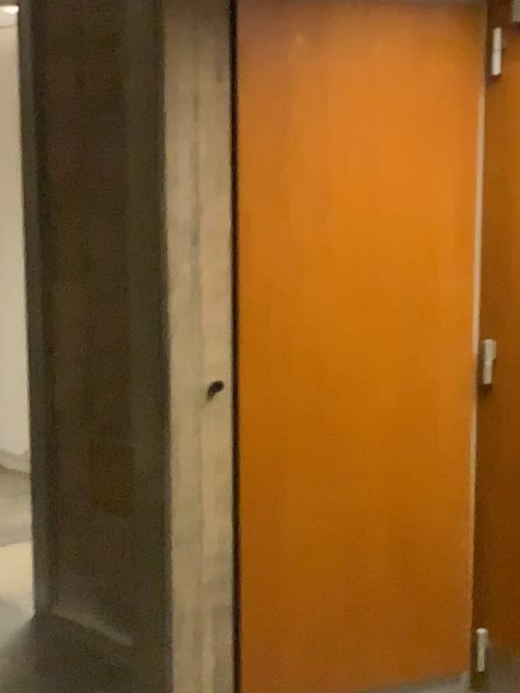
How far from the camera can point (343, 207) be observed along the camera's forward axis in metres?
3.87

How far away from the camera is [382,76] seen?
3893mm

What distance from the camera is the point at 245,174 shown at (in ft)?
12.3

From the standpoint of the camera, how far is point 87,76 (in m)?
4.43

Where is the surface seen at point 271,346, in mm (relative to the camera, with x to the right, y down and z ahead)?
(32, -2, 3812)

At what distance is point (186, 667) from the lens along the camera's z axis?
377 centimetres

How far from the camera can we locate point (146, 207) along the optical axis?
3670 mm

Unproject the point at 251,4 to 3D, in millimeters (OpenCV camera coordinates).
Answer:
(-20, -891, 3694)

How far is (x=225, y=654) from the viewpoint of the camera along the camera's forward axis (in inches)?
151

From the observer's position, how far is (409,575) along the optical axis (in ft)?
13.5

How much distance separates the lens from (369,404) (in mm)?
3969

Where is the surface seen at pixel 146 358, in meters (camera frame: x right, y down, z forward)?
(-0.30, 0.03, 3.70)
